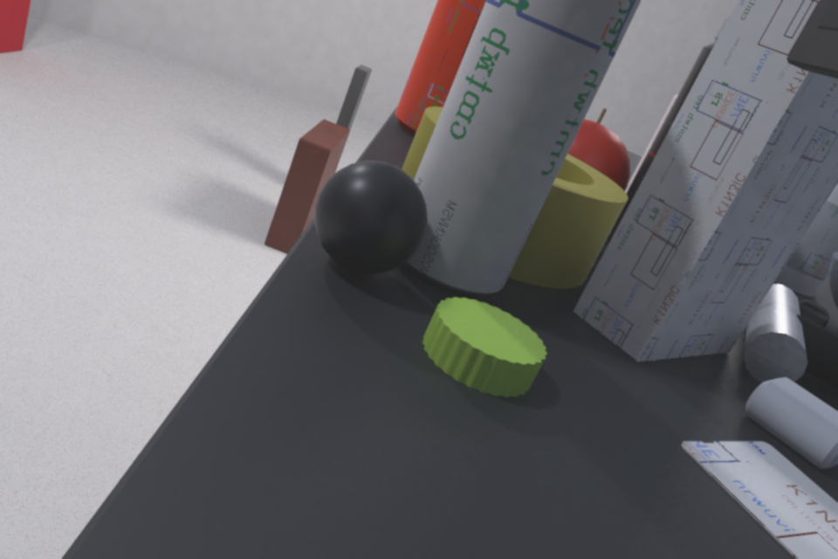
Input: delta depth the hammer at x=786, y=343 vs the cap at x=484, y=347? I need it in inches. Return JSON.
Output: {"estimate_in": 4.2}
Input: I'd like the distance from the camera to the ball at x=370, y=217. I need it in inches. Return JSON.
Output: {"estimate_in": 10.1}
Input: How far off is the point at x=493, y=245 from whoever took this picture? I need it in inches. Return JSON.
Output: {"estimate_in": 11.4}
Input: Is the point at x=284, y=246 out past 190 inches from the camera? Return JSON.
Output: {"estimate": false}
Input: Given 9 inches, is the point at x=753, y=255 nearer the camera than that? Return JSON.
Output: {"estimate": false}
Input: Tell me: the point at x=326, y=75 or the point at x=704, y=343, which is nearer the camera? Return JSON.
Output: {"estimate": "point at x=704, y=343"}
